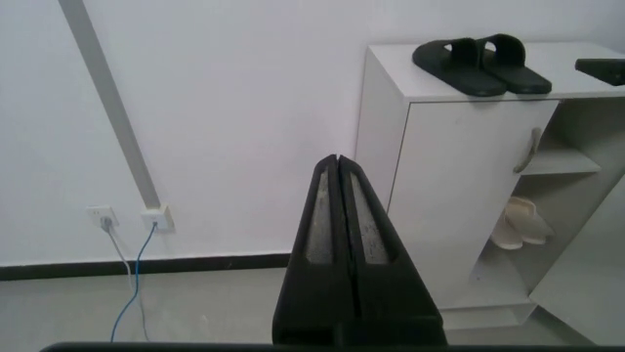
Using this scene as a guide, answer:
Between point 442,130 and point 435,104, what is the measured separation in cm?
4.7

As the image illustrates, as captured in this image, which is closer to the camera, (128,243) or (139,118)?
(139,118)

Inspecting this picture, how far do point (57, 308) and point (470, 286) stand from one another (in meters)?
1.140

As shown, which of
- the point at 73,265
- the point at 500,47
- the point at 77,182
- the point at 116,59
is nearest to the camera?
the point at 500,47

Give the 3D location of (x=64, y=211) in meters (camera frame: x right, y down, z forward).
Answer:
(-0.619, 0.083, 0.803)

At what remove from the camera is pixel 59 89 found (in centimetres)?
62.1

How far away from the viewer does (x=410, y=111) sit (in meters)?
0.425

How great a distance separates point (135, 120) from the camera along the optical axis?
2.203ft

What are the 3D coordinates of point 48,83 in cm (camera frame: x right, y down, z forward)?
(-50.5, -18.6, 61.4)

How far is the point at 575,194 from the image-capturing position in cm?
64.9

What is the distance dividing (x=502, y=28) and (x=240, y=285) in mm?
911

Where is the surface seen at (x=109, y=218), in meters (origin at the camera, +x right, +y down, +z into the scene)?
(-0.517, 0.102, 0.824)

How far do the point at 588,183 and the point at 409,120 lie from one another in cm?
47.0

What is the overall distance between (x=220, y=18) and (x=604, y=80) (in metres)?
0.649

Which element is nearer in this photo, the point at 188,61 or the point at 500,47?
the point at 500,47

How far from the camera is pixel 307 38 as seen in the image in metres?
0.607

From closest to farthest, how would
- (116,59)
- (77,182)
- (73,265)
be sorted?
1. (116,59)
2. (77,182)
3. (73,265)

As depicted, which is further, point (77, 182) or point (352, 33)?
point (77, 182)

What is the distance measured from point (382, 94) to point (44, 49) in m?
0.615

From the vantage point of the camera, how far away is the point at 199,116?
67.8 cm

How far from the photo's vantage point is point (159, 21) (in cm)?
56.8

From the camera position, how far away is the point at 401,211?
1.782 ft

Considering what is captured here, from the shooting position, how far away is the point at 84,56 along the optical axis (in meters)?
0.579
